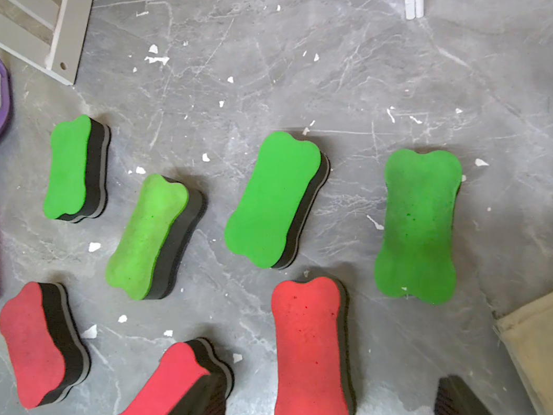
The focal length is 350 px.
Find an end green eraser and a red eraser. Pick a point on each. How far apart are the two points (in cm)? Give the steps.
End green eraser: at (80, 137), depth ≈ 25.9 cm
Red eraser: at (314, 408), depth ≈ 17.1 cm
Offset across the image ≈ 22.1 cm
Depth offset = 25.9 − 17.1 = 8.8 cm
Distance = √(offset across the image² + depth offset²) = √(22.1² + 8.8²) = 23.8 cm
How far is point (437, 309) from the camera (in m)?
0.184
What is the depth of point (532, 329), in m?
0.163
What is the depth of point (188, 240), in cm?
23.4
